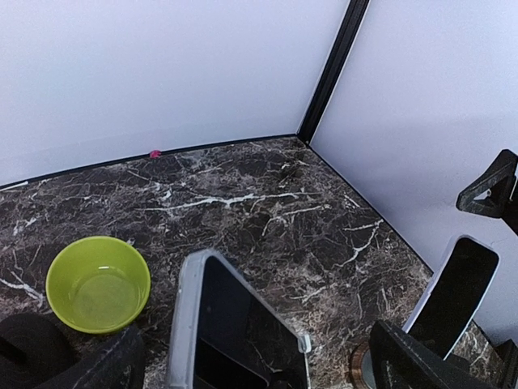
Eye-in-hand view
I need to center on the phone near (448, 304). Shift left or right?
right
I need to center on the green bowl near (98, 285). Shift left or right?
left
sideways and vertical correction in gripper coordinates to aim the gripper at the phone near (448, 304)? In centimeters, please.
right 19.8 cm and down 10.4 cm
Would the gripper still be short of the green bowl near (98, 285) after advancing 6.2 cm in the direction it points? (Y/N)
Y
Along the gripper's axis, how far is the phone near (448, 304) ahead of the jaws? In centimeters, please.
9.5 cm
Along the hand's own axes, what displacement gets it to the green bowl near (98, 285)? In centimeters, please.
left 18.0 cm, down 11.9 cm and forward 14.6 cm
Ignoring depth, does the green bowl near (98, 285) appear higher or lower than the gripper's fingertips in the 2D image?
higher
